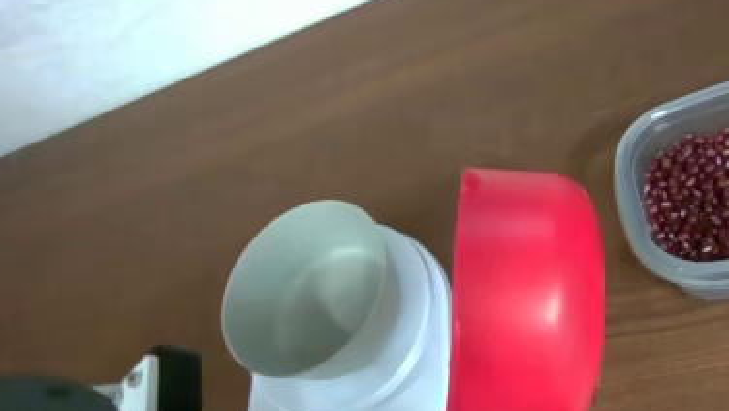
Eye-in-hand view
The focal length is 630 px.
How far is the surface at [63, 231] from where the picture was taken?
(A) 184.5cm (B) 295.0cm (C) 72.2cm (D) 115.4cm
Answer:
(C) 72.2cm
How far is the surface at [683, 8] from where the picture was taken?
(A) 27.0cm (B) 47.2cm
Answer:
(B) 47.2cm
How far is the surface at [8, 347] from where the picture was taken?
(A) 66.2cm (B) 40.2cm (C) 24.5cm
Answer:
(A) 66.2cm
How far is the surface at [456, 0] from where the picture was taken?
(A) 60.8cm (B) 31.3cm
Answer:
(A) 60.8cm
How far is the surface at [167, 221] from where the picture was taken?
(A) 43.4cm (B) 95.7cm (C) 142.0cm (D) 64.5cm
Answer:
(D) 64.5cm
How far is the surface at [140, 144] from where the picture was taken?
(A) 136.1cm (B) 250.8cm (C) 73.9cm
Answer:
(C) 73.9cm
Compute the depth of the surface at [413, 332] in camera coordinates.
(A) 18.1cm (B) 39.5cm
Answer:
(B) 39.5cm
Can you estimate how far the surface at [413, 332] is from the surface at [683, 8]?
(A) 47.0cm (B) 32.9cm
Answer:
(B) 32.9cm
